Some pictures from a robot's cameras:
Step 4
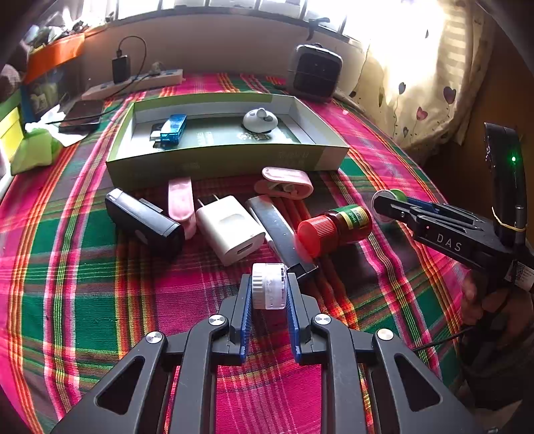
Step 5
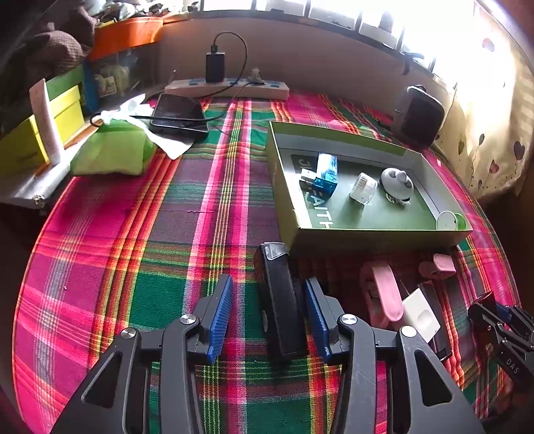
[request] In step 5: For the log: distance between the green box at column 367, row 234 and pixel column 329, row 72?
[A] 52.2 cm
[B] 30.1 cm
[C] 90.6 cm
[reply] A
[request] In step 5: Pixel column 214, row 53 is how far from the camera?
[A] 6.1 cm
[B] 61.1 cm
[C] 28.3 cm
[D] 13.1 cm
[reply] C
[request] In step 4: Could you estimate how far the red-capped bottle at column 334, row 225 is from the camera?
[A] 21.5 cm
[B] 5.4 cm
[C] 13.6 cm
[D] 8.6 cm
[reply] C
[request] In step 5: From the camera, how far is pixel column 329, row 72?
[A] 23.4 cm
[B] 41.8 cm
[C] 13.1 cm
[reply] B
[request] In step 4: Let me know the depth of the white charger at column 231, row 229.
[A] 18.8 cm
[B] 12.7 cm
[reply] B
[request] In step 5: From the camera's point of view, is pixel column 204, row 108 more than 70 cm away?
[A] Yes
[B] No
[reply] B
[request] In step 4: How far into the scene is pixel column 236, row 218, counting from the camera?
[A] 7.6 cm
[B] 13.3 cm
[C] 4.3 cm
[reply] B
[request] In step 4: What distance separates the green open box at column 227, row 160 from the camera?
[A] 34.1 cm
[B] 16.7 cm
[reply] B
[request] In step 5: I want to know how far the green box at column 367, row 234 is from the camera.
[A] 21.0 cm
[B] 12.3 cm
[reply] B
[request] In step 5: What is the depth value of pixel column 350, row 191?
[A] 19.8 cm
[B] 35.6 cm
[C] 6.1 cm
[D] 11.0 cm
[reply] A
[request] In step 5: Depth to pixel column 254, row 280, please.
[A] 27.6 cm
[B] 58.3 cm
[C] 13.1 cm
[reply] C
